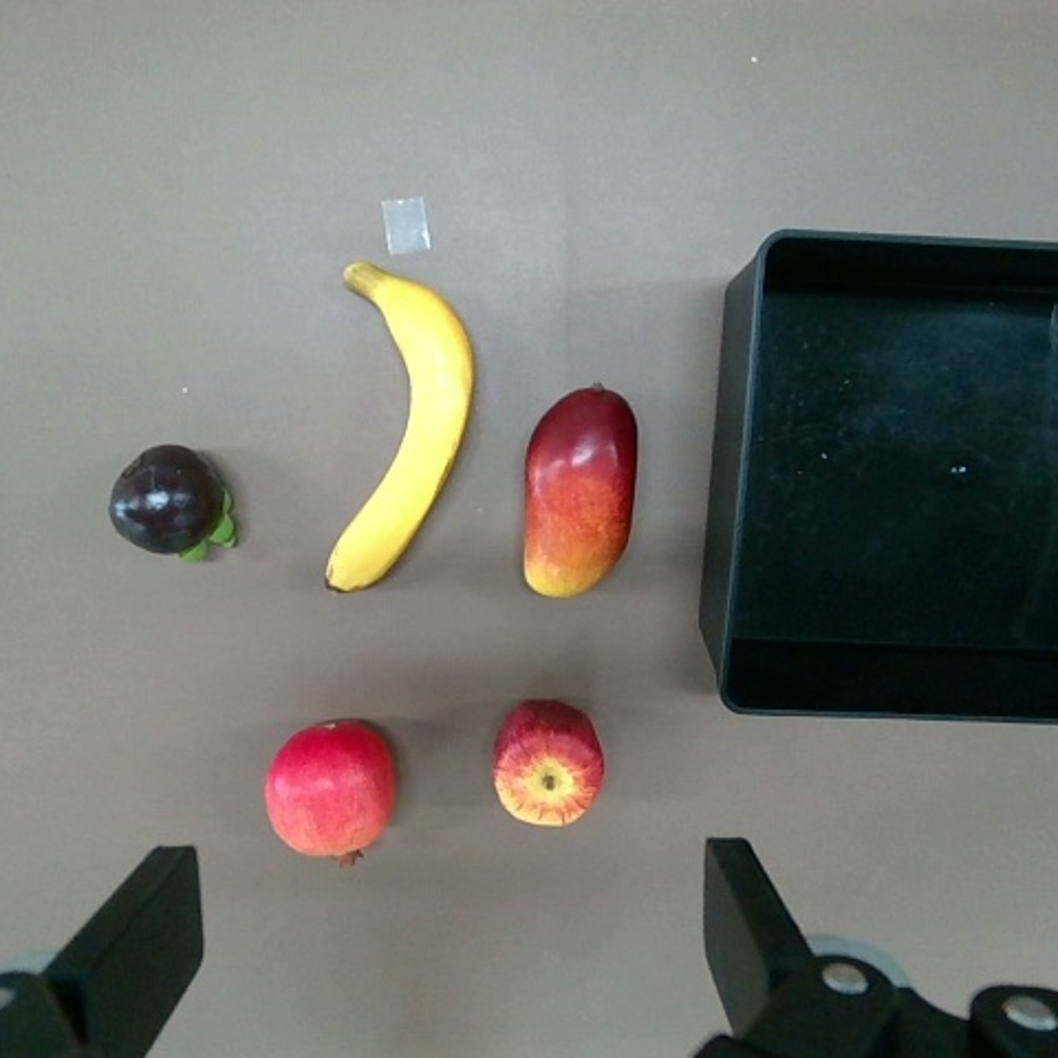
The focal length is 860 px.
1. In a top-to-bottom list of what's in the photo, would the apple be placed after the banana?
yes
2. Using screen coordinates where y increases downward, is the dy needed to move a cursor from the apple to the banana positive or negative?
negative
